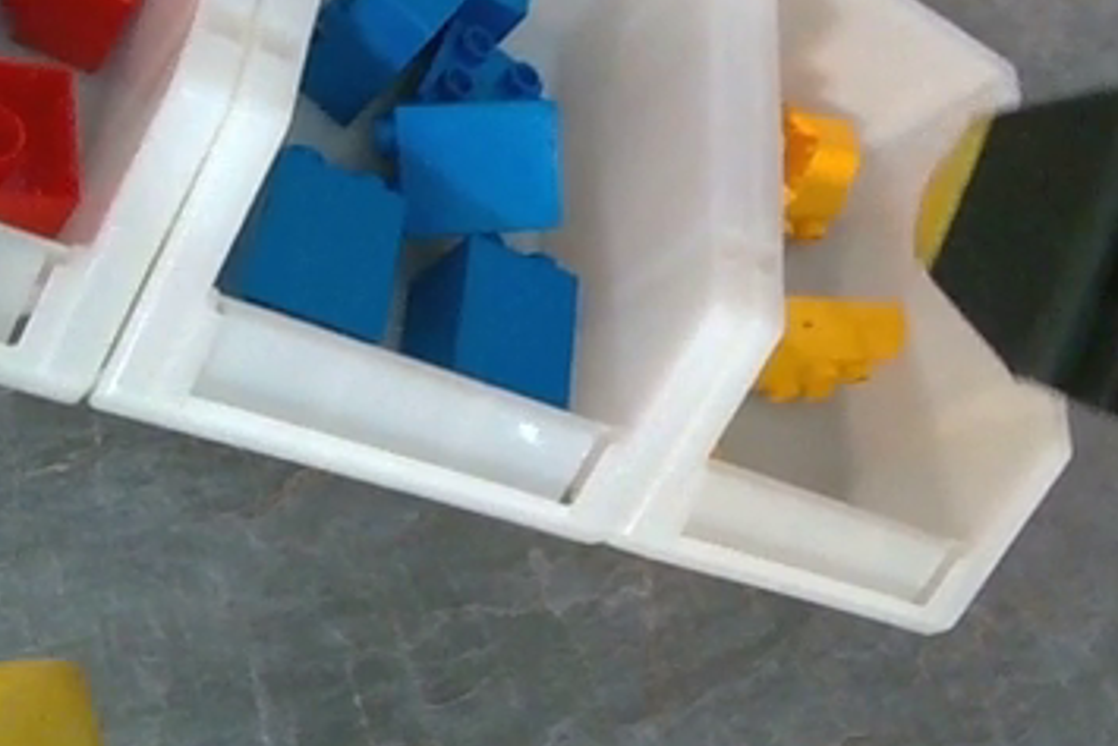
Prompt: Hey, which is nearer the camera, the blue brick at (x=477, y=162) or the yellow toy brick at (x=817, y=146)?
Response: the blue brick

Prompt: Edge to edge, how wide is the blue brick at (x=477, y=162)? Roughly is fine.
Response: 38 mm

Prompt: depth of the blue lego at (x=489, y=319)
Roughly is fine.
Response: 291 mm

